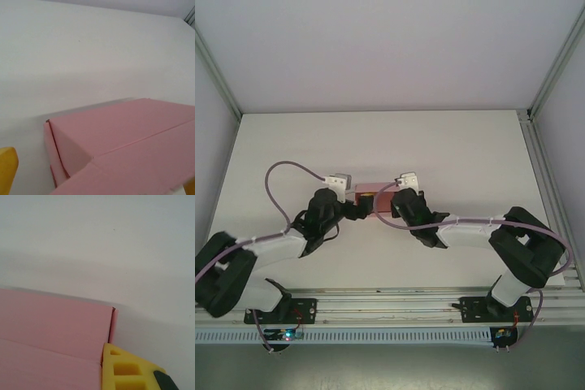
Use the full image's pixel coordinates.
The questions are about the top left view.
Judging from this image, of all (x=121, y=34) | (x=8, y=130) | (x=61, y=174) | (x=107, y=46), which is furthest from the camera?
(x=121, y=34)

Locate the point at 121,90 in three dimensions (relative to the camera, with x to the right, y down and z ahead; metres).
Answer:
(0.043, -0.013, 0.290)

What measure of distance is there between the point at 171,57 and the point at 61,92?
1.071ft

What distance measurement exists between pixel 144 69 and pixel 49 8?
0.902 feet

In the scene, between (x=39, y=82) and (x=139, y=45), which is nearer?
(x=39, y=82)

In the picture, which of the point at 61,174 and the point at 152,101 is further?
the point at 152,101

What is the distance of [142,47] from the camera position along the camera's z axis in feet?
1.34

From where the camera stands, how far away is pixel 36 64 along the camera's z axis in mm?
265

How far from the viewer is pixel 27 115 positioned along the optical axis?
207mm

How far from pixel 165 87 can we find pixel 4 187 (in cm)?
32.4

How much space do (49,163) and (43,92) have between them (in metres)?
0.10

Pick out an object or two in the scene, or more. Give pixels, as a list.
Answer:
- paper box [131, 138]

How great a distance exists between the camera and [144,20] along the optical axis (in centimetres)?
52.3

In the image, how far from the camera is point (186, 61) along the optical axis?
0.44 metres

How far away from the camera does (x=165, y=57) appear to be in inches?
16.28

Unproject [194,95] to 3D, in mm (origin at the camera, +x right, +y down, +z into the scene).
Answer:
(215, -3, 349)

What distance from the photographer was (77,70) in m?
0.29

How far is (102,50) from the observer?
1.140ft
